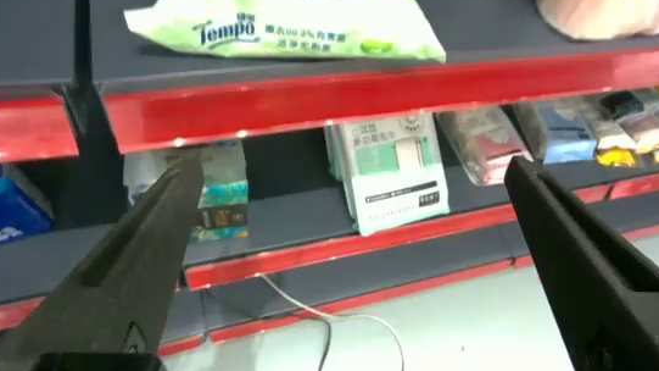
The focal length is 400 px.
Between the point at (260, 156) and the point at (96, 120), what's closest to the camera?

The point at (96, 120).

How far into the scene is the point at (225, 193), counting from the camera (cm)?

About 48.2 cm.

Say how much deeper the point at (295, 284) sits than the point at (210, 16). Answer in cm.

About 77.4 cm.

